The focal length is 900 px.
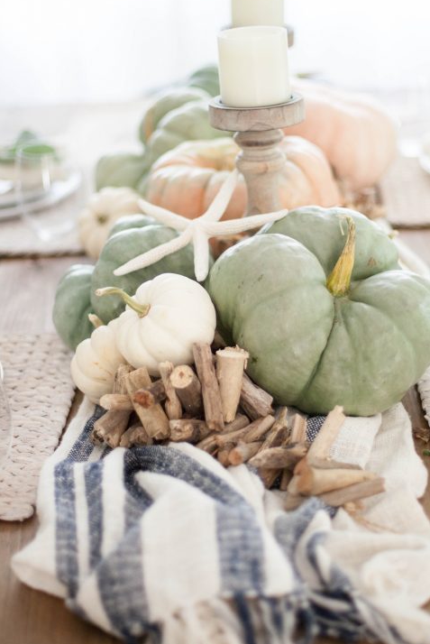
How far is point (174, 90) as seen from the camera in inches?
81.0

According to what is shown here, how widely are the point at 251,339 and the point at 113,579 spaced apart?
372 mm

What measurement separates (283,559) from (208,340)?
1.16ft

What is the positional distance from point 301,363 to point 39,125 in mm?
1684

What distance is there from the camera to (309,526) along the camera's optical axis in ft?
3.20

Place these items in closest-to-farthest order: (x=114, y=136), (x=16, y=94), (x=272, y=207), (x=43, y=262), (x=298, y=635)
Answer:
(x=298, y=635) < (x=272, y=207) < (x=43, y=262) < (x=114, y=136) < (x=16, y=94)

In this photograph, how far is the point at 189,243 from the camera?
1.31 metres

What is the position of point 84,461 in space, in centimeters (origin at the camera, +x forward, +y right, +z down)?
(114, -16, 18)

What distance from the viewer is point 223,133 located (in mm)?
1898

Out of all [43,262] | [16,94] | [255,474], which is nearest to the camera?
[255,474]

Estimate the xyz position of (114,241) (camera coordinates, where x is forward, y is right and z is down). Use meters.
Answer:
(1.34, -0.15, -0.12)

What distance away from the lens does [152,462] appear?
3.56ft

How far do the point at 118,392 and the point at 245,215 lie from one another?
39cm

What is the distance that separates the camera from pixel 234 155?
5.62 feet

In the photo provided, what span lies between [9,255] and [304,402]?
2.91 ft

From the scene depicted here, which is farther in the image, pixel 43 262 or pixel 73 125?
pixel 73 125

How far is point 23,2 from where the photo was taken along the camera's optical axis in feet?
13.6

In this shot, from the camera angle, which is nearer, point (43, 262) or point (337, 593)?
point (337, 593)

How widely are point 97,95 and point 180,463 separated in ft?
11.6

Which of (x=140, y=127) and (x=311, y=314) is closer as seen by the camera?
(x=311, y=314)

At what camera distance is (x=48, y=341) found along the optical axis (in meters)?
1.49

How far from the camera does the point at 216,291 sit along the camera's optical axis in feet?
3.93

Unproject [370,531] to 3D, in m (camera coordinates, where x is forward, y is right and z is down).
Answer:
(0.99, 0.17, 0.23)
